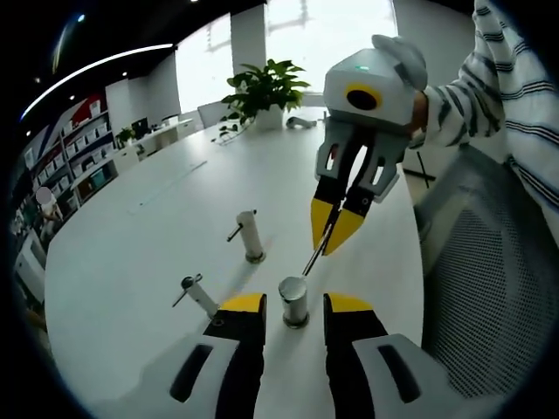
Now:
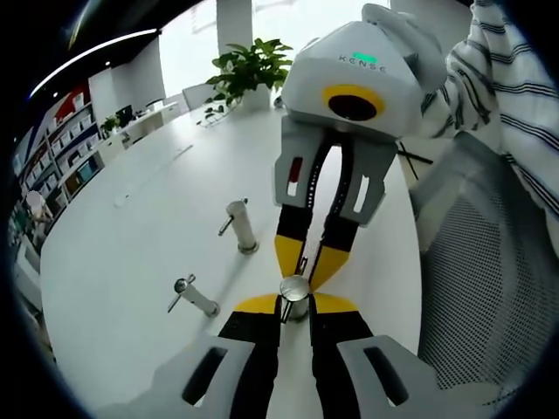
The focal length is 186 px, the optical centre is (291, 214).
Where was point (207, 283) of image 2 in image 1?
[213, 287]
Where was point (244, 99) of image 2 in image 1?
[257, 119]
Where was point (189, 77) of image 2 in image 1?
[204, 94]
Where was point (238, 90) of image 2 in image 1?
[251, 110]
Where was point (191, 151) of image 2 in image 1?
[205, 167]
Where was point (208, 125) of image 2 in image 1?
[222, 143]
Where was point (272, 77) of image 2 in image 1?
[285, 97]
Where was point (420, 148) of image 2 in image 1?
[430, 168]
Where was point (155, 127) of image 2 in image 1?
[169, 141]
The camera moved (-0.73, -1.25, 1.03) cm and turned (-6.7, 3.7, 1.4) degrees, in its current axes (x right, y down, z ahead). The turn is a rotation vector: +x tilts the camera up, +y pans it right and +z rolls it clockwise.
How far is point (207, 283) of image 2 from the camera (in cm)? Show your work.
In image 1: (213, 287)
Lens distortion: too large to triangulate
Depth ≈ 18.3 cm
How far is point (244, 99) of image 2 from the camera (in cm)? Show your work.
In image 1: (257, 119)
Lens distortion: too large to triangulate
Depth ≈ 70.7 cm
